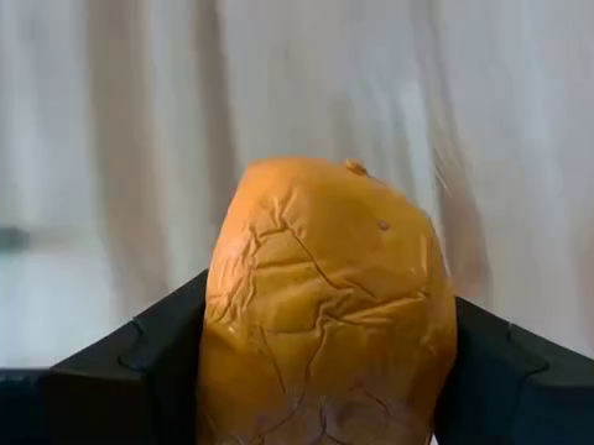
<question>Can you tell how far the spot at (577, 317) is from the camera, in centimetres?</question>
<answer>16.0 centimetres from the camera.</answer>
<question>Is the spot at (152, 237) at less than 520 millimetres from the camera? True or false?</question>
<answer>true</answer>
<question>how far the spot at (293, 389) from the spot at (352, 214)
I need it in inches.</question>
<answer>Approximately 1.3 inches.</answer>
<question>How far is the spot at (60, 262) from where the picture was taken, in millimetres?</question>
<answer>Approximately 223 millimetres.</answer>
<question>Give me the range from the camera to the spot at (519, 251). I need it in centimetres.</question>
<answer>Maybe 16.5 centimetres.</answer>
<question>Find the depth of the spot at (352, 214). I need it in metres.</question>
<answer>It's 0.073 metres away.</answer>
